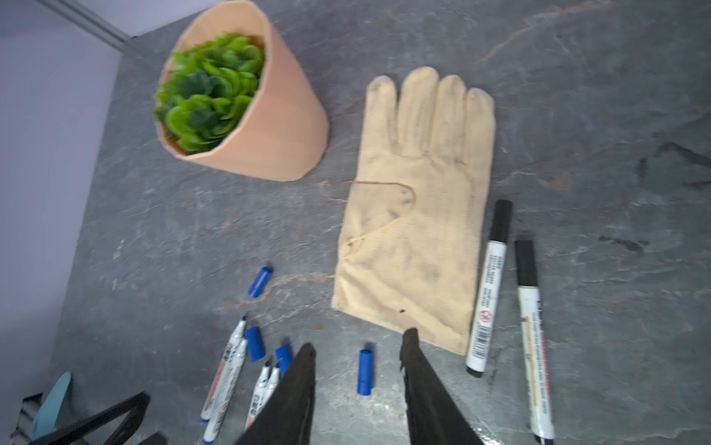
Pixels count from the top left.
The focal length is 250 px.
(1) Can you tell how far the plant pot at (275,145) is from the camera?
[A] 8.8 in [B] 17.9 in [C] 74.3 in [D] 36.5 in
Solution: [A] 8.8 in
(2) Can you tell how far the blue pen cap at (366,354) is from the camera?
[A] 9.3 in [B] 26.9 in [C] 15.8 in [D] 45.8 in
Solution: [A] 9.3 in
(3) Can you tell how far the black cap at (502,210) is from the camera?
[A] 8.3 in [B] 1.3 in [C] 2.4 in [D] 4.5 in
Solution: [A] 8.3 in
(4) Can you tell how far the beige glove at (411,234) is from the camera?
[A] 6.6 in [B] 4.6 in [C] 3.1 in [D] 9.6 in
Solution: [D] 9.6 in
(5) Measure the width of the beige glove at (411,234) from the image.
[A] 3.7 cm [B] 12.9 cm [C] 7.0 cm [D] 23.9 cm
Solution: [B] 12.9 cm
